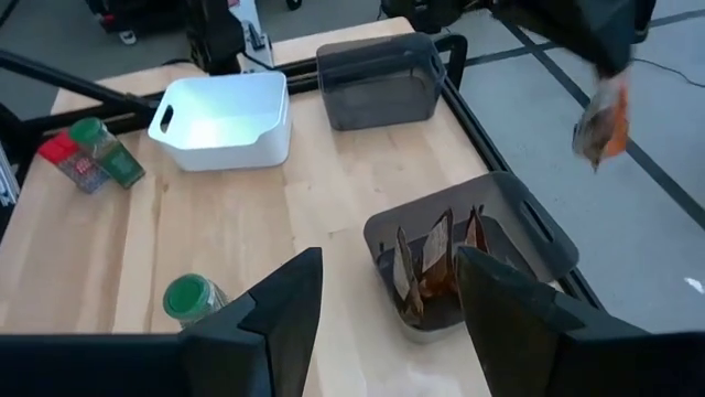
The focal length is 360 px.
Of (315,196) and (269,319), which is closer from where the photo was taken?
(269,319)

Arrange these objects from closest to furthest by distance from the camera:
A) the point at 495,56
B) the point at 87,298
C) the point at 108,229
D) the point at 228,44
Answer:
the point at 87,298, the point at 108,229, the point at 228,44, the point at 495,56

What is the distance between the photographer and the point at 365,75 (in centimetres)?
57.8

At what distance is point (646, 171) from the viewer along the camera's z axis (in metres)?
1.524

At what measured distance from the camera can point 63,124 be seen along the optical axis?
64.6cm

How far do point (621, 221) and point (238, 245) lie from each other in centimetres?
152.0

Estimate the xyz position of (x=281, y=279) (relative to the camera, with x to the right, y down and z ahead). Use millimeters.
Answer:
(-16, 18, 81)

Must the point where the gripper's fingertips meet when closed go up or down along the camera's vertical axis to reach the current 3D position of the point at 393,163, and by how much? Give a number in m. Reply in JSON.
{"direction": "up", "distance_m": 0.073}

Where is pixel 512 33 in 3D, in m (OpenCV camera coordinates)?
(0.990, -1.031, 2.207)

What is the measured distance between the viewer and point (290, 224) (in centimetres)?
50.1

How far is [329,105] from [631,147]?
5.519 ft

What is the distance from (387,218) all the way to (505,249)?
169mm

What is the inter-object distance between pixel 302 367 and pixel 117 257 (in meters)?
0.515

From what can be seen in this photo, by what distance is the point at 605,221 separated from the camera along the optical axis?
1.403 metres

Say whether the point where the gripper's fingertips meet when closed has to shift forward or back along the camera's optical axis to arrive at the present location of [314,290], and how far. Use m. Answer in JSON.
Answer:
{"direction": "back", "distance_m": 0.017}

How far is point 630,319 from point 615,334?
1.481 meters

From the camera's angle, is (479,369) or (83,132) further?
(83,132)

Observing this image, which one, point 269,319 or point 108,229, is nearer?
point 269,319

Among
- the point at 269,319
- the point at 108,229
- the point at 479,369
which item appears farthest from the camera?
the point at 108,229

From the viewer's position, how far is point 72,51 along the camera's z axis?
238.7 centimetres

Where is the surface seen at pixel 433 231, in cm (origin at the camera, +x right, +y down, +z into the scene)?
(8.5, 3.4, 38.2)

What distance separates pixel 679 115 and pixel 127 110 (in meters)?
2.258

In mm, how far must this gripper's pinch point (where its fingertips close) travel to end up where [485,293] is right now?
32

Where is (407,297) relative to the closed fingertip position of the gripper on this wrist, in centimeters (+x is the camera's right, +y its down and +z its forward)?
(4.2, 7.9, 24.5)

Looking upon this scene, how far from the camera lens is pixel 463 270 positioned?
0.320 feet

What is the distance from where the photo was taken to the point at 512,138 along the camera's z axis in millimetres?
1692

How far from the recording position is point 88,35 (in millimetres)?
2491
